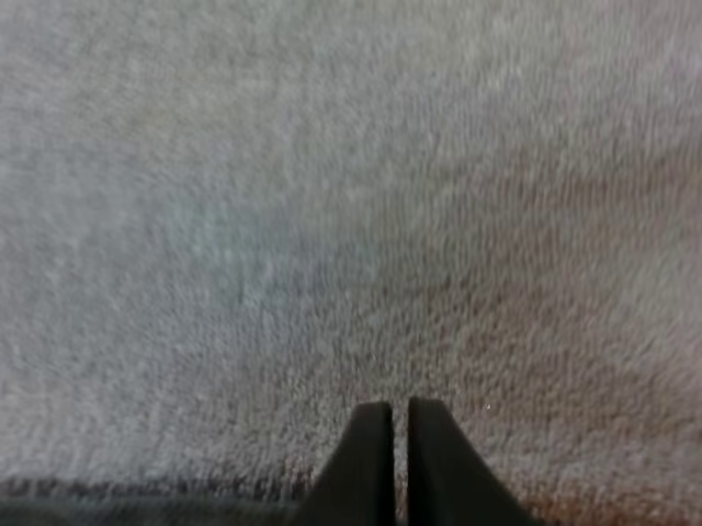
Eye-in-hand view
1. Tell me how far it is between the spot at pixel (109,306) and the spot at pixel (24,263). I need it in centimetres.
Roughly 3.3 cm.
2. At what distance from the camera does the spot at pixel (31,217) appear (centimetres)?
Somewhere near 22.0 cm.
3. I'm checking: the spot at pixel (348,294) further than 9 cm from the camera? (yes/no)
yes
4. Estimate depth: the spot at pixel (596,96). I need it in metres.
Its depth is about 0.205 m.
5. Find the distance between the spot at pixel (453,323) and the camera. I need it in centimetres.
The spot at pixel (453,323) sits about 19.4 cm away.
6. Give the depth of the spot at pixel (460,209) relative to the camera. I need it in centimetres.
The spot at pixel (460,209) sits about 20.2 cm away.
